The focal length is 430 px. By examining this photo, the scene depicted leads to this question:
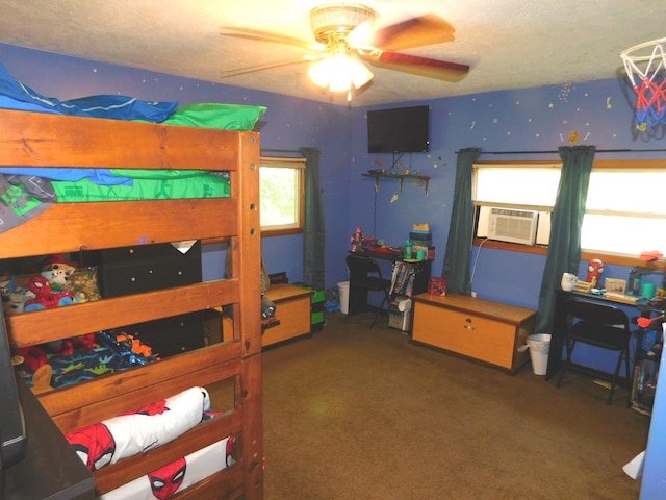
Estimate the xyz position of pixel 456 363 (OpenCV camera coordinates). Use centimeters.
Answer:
(116, 106, 404)

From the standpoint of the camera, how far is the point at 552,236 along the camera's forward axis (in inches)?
150

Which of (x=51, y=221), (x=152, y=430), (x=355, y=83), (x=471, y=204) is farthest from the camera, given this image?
(x=471, y=204)

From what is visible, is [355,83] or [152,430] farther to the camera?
[355,83]

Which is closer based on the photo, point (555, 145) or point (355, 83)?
point (355, 83)

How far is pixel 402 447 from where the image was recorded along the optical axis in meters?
2.79

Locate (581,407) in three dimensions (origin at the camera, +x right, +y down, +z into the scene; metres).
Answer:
(1.92, 1.22, 3.31)

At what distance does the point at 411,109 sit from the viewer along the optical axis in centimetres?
460

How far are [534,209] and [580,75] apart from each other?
1.20 meters

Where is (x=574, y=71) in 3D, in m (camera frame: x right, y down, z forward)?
(1.83, -1.35, 3.24)

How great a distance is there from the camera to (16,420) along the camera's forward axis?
777mm

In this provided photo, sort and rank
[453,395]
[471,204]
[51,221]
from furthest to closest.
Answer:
[471,204] > [453,395] > [51,221]

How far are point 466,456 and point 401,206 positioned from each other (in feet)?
9.70

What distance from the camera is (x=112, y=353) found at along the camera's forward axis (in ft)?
8.38

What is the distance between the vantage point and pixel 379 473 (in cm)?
254

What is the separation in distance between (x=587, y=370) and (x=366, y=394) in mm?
2003

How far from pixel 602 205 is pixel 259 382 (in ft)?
11.0

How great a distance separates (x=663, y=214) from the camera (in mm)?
3352

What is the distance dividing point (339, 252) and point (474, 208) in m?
1.81

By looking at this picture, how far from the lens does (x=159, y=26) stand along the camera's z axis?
242 centimetres

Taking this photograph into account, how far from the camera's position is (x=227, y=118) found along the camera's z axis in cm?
160

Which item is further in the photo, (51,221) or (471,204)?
(471,204)

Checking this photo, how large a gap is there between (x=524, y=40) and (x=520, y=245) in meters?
2.14
